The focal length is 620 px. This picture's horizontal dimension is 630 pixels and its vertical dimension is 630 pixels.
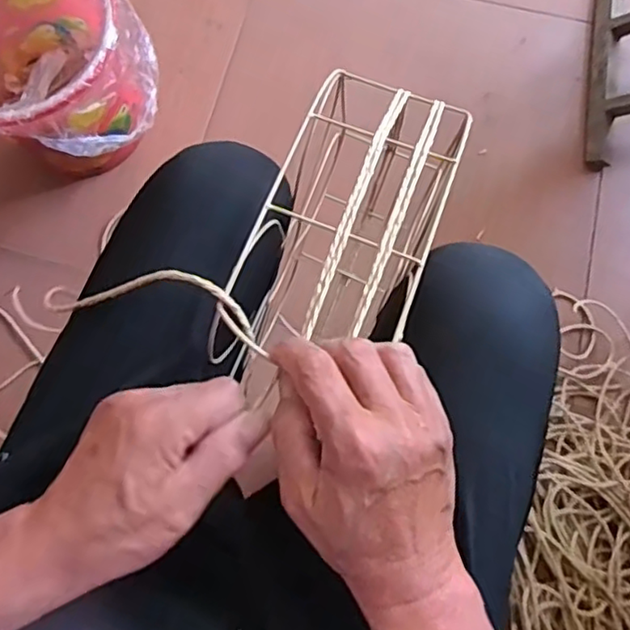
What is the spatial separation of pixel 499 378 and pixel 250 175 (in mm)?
213

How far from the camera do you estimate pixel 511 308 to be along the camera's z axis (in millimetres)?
418

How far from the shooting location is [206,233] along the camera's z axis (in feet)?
1.453

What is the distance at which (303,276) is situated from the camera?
75.0cm

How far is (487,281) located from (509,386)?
0.068 metres

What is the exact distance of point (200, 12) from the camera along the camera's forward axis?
942 mm

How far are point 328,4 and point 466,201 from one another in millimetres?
405

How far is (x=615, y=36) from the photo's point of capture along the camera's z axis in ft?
2.999

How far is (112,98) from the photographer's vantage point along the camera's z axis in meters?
0.751

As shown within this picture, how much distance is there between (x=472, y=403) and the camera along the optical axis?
15.83 inches

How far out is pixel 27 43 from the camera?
2.714ft

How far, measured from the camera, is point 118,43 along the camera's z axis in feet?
2.246

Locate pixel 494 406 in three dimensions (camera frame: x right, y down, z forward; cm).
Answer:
(10.8, 4.9, 40.3)

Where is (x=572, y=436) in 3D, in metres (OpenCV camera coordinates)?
(0.327, 0.140, 0.857)

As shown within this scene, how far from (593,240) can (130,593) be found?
0.764 m

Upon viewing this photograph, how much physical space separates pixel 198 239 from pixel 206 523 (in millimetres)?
186

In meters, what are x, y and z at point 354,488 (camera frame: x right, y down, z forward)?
(0.019, 0.083, 0.346)

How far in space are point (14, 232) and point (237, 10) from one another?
50.2cm

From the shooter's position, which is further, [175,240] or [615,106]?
[615,106]
